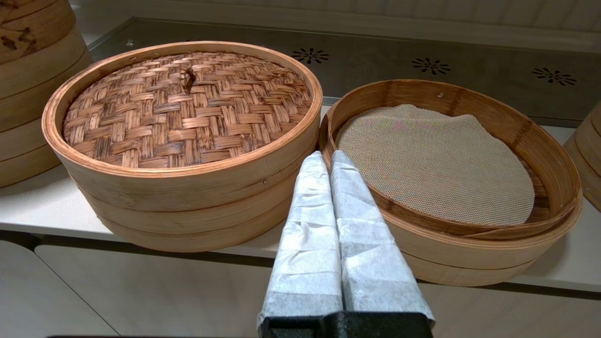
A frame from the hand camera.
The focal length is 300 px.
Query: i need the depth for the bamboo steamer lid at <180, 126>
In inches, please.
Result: 11.1
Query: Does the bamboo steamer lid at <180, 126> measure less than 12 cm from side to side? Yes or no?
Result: no
